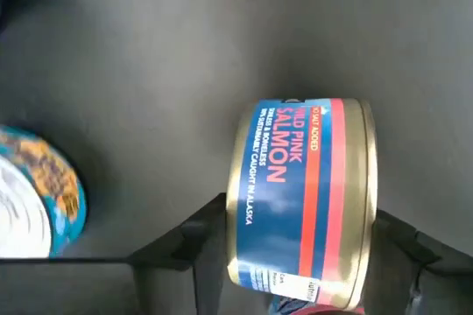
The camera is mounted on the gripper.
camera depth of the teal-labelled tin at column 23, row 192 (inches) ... 5.4
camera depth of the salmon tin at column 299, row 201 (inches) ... 3.2
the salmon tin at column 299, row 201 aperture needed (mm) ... 45
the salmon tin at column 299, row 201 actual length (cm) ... 6.7
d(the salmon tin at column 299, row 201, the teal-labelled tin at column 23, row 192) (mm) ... 140
